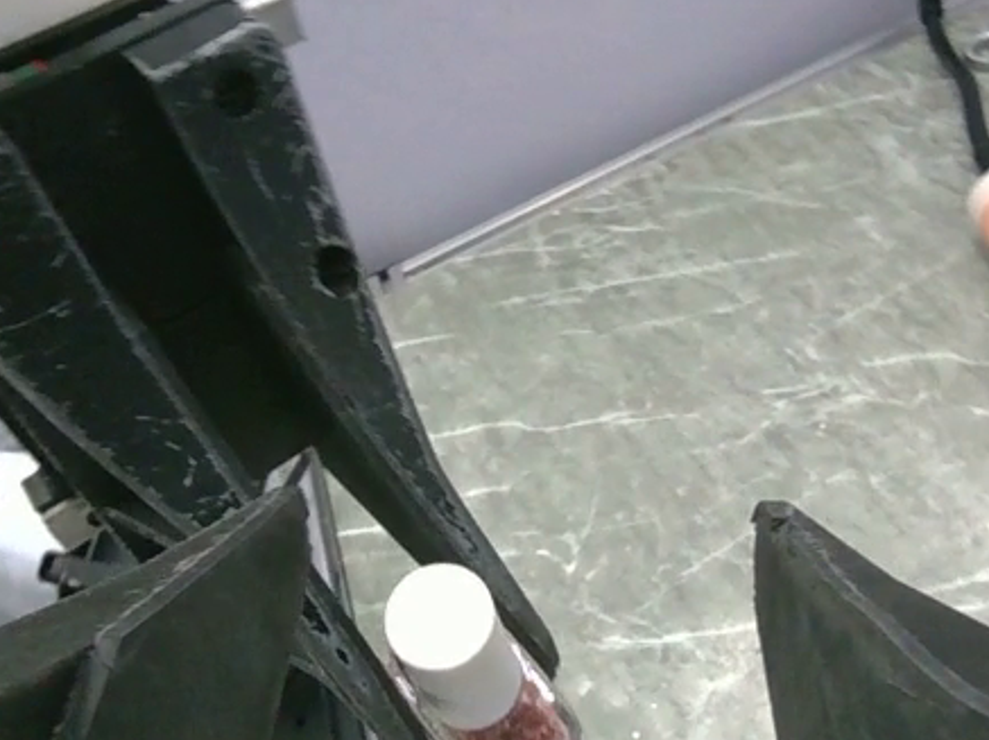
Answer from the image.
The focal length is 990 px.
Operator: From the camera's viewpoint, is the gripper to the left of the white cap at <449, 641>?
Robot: No
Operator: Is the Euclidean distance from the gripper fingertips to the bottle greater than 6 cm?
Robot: No
